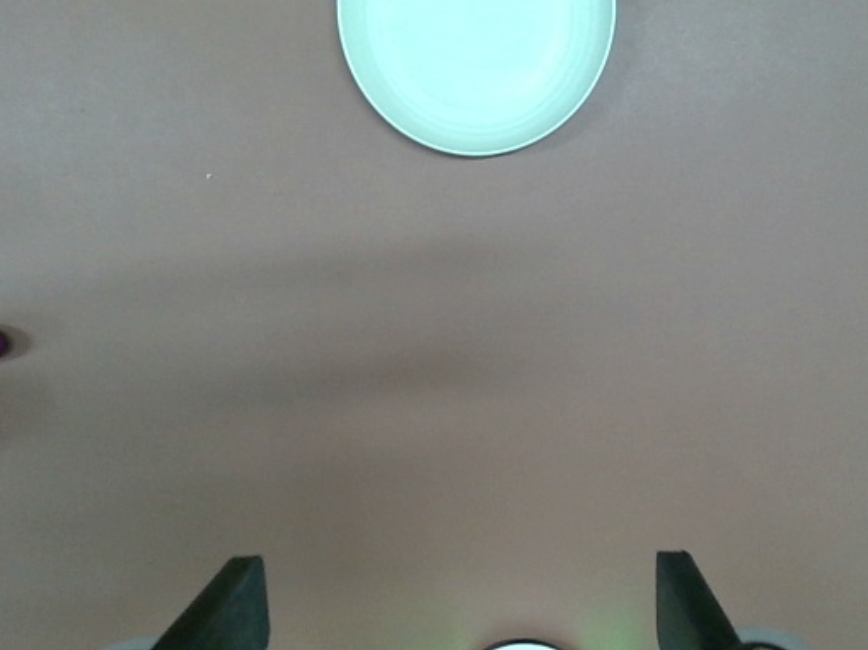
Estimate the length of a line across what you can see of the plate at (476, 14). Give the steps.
Physical size ~ 22.3 cm
Opposite edges: (340, 33), (613, 33)
Size in the image = 613 - 340 = 273 px
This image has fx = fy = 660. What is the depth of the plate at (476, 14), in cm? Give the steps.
Depth = focal length * physical size / size in the image = 660 * 22.3 / 273 = 53.9 cm
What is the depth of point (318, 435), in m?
0.654
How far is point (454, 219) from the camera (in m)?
0.594
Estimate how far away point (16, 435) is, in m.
0.663
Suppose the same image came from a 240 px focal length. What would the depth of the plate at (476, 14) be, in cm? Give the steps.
Depth = focal length * physical size / size in the image = 240 * 22.3 / 273 = 19.6 cm
